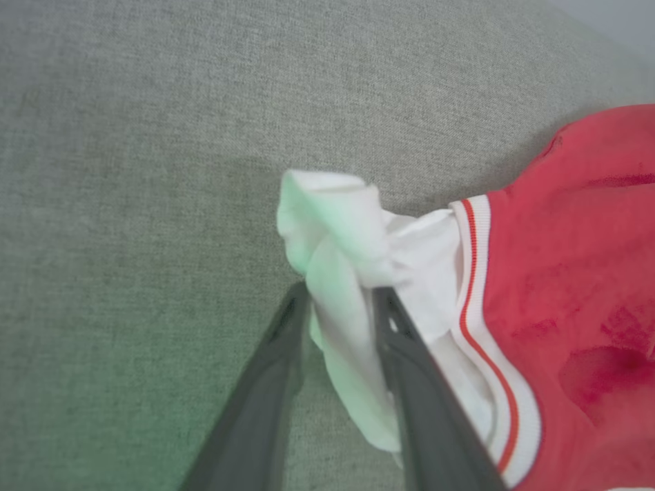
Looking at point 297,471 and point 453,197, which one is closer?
point 297,471

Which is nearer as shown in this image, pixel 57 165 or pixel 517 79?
pixel 57 165

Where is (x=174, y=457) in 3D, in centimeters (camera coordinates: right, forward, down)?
(-5.2, 11.1, 7.2)

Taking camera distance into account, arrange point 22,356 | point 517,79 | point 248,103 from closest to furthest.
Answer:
point 22,356
point 248,103
point 517,79

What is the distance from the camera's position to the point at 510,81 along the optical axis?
209 mm

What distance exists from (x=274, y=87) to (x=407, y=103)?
0.07 meters

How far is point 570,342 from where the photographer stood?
0.514ft

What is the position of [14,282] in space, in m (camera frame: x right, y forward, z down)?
(-0.100, 0.108, 0.012)

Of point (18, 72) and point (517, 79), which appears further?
point (517, 79)

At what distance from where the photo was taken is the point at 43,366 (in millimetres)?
106

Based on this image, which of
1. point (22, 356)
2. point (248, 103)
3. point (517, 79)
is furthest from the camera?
point (517, 79)

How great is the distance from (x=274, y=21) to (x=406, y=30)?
76 millimetres

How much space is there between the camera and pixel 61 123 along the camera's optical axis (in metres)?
0.12

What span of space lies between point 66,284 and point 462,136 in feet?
0.62

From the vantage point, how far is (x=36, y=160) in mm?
117

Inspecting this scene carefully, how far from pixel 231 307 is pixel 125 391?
43 millimetres

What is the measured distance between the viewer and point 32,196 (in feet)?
0.38

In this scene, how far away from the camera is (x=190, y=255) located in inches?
4.93

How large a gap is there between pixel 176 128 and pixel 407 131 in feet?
0.34

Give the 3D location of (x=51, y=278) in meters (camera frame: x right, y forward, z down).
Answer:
(-0.090, 0.111, 0.011)

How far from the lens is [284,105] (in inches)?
5.90

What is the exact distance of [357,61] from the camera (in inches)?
6.67

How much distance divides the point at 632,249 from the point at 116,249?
231 millimetres
